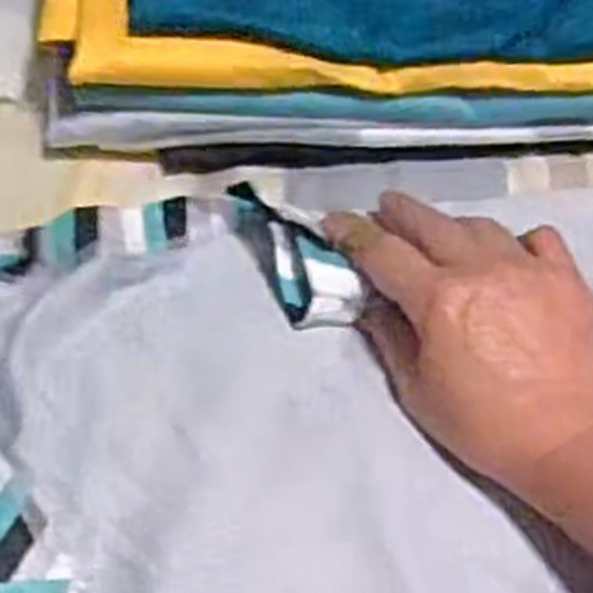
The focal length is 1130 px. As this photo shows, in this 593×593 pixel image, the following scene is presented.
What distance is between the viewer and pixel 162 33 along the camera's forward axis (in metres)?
0.498

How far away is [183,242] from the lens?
0.501m

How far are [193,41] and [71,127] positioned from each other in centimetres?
7.3

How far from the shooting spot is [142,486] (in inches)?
16.82

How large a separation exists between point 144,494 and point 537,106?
263 mm

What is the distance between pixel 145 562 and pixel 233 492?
40 millimetres

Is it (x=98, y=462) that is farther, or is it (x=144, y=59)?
(x=144, y=59)

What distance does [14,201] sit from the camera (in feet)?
1.768

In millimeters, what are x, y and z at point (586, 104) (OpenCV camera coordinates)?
(141, -94, 542)

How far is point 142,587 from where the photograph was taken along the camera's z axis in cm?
40.6

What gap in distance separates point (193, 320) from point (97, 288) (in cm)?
4.1

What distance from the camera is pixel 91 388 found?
1.462 feet

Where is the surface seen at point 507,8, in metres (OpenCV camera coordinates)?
(0.097, -0.133, 0.515)

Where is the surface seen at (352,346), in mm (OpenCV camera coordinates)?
(23, 21, 469)

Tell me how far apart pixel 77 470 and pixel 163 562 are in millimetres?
48

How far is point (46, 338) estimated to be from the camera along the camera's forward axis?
0.455 m

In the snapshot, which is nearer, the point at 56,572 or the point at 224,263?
the point at 56,572

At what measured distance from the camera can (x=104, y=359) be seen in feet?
1.487

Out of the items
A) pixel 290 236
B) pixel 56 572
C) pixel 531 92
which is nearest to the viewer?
pixel 56 572

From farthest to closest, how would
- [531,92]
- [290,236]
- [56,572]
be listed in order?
[531,92], [290,236], [56,572]

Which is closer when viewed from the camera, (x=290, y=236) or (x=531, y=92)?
(x=290, y=236)

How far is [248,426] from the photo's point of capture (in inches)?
17.45

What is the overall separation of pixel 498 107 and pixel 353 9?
8.5 cm
